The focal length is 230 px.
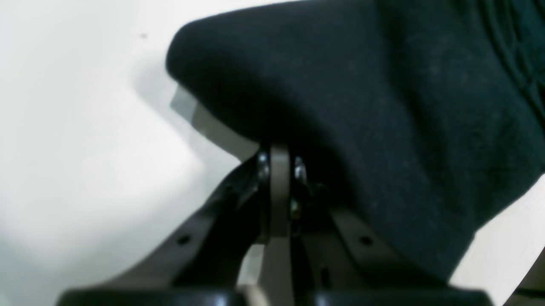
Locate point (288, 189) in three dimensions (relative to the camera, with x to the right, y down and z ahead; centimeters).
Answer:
(0.5, 1.4, 9.7)

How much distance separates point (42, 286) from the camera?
9.5cm

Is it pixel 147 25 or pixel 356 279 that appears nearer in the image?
pixel 356 279

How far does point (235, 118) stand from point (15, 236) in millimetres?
106

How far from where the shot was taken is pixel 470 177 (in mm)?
136

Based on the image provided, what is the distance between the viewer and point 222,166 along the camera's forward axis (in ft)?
0.37

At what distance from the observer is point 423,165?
0.13 meters

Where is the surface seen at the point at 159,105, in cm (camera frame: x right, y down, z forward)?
(-5.7, -2.4, 11.2)

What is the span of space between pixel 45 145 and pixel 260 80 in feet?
0.33

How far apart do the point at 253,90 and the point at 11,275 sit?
12.8 cm

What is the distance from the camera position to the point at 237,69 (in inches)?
3.77

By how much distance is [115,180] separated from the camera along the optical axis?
0.344 ft

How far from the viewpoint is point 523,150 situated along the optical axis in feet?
0.47

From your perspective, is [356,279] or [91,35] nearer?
[356,279]

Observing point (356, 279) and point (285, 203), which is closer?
point (356, 279)

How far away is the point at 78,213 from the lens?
101mm

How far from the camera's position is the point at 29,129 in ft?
0.33

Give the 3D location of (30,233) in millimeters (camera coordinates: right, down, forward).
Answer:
(-106, 34, 97)

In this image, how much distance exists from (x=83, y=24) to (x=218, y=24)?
7.0cm

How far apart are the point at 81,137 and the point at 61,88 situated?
0.03 metres
